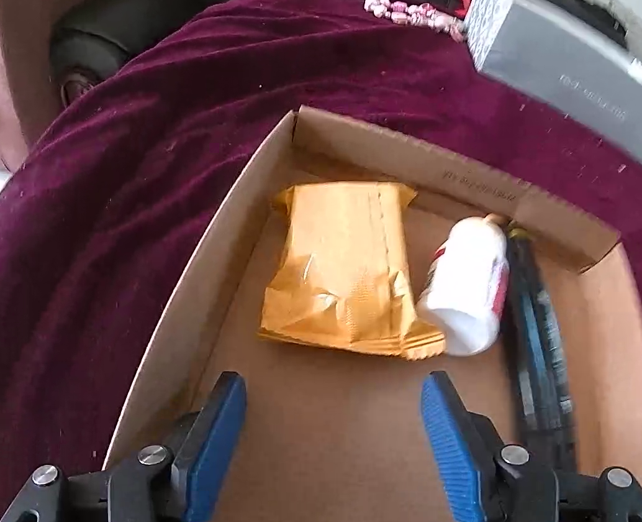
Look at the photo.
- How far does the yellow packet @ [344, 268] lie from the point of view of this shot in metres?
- 0.132 meters.
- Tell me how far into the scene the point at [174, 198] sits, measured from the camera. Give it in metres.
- 0.168 meters.
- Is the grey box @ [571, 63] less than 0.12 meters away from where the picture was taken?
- Nope.
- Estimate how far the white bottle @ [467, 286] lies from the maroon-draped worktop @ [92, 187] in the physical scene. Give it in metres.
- 0.170 meters.
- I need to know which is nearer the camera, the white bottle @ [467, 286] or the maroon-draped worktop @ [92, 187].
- The white bottle.
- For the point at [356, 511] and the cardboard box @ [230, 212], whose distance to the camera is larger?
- The cardboard box @ [230, 212].
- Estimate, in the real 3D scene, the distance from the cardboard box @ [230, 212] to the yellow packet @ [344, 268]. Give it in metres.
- 0.045 meters.
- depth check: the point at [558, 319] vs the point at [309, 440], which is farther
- The point at [558, 319].
